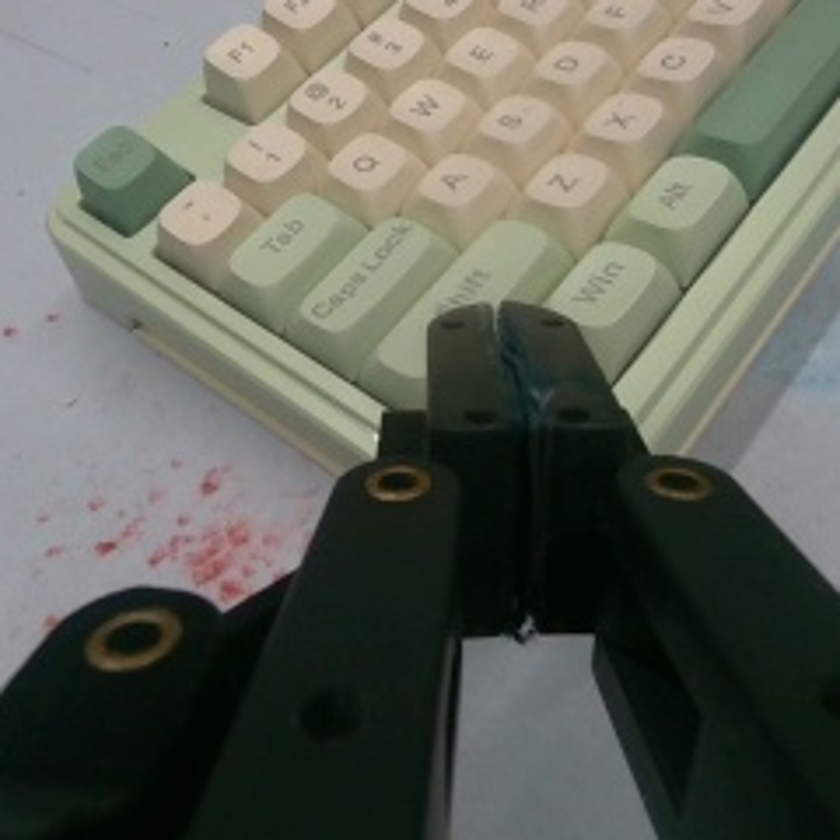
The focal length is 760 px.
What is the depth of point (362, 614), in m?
0.062
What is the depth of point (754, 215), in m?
0.136
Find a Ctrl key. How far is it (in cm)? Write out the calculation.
Pixel: (127, 176)
Edges: (90, 212), (154, 148)
Size in pixels = √((154 − 90)² + (212 − 148)²) = 91 px
Real size ≈ 1.9 cm
Depth = focal length × real size / size in pixels = 760 × 1.9 / 91 = 15.9 cm
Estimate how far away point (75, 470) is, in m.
0.167
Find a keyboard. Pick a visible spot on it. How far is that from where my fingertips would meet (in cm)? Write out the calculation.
Where the fingertips would meet: at (489, 388), depth ≈ 10.8 cm
Keyboard: at (607, 162), depth ≈ 14.2 cm
Ahead = object depth − fingertip depth = 14.2 − 10.8 = 3.4 cm
Right of the fingertips ≈ 2.4 cm
Down from the fingertips ≈ -4.4 cm
Straight-line distance = √(ahead² + right² + down²) = √(3.4² + 2.4² + (-4.4)²) = 6.1 cm
